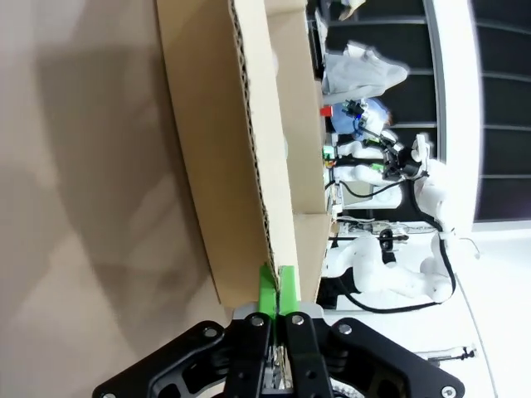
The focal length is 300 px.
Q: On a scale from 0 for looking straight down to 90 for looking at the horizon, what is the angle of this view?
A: 73 degrees
